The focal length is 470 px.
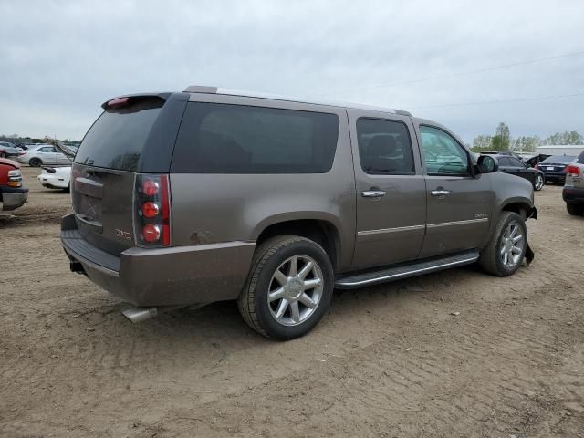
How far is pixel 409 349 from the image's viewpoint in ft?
11.9

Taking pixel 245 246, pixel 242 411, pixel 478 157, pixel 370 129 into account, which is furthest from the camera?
pixel 478 157

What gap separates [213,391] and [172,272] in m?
0.81

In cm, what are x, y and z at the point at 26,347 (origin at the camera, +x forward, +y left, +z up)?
(356, 200, -97)

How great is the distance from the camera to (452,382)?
3143 millimetres

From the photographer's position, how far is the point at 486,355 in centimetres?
356

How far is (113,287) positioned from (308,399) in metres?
1.50

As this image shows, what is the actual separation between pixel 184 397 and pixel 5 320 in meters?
2.12

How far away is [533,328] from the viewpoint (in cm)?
411

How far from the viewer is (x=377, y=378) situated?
10.5 feet

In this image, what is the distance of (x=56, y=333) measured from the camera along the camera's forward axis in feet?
12.5

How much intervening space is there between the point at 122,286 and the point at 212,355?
88 cm

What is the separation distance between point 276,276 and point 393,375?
1.09 meters

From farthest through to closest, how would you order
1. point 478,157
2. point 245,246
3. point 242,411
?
point 478,157 → point 245,246 → point 242,411

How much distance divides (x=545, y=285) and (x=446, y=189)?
5.93 ft

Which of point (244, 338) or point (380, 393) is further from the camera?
point (244, 338)

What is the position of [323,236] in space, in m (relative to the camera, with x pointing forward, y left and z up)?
(4.04, -0.27, -0.15)

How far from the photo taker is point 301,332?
3.74m

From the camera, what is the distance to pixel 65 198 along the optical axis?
13.4 m

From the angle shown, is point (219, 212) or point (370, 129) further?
point (370, 129)

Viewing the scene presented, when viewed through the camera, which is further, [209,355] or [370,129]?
[370,129]

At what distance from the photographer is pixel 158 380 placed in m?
3.14

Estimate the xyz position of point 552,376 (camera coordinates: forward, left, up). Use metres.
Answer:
(3.25, -1.80, -1.09)
